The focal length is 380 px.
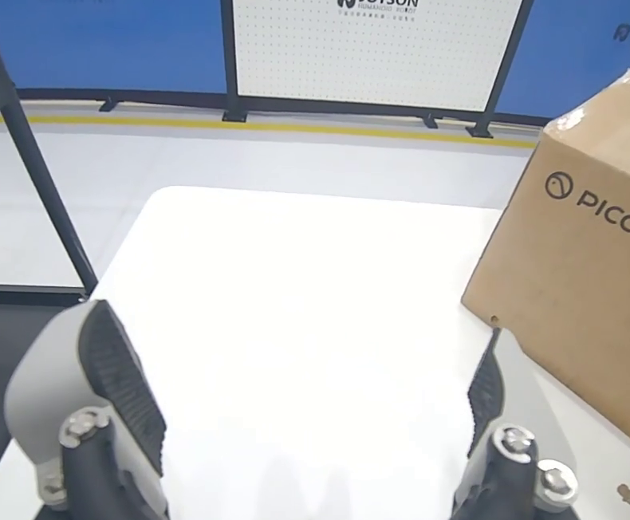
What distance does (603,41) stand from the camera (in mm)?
2186

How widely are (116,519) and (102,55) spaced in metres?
2.557

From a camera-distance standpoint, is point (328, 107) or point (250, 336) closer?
point (250, 336)

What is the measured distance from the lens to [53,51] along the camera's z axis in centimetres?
203.5

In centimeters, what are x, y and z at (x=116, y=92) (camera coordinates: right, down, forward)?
(-111.2, -93.7, 218.9)

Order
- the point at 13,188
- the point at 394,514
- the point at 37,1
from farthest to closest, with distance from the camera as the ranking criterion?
the point at 37,1 > the point at 13,188 > the point at 394,514

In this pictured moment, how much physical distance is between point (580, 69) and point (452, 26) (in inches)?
32.41

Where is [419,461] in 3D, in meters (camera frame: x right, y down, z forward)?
(0.073, 0.139, 0.248)

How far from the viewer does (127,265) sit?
1.232ft

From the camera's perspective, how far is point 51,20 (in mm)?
1945

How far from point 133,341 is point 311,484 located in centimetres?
18.6

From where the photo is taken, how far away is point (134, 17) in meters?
1.982

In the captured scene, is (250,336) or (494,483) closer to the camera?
(494,483)

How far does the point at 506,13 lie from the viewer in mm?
2101

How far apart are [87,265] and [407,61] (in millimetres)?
2145

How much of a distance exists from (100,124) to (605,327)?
98.51 inches

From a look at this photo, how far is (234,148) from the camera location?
6.812 feet

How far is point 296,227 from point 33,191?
1.692 meters

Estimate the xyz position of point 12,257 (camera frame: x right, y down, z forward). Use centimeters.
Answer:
(-108.1, -1.7, 130.4)

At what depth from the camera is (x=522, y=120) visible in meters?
2.464

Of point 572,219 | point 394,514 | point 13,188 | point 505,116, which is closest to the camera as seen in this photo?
point 394,514

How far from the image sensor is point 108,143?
2.020 metres

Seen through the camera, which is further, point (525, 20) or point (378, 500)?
point (525, 20)
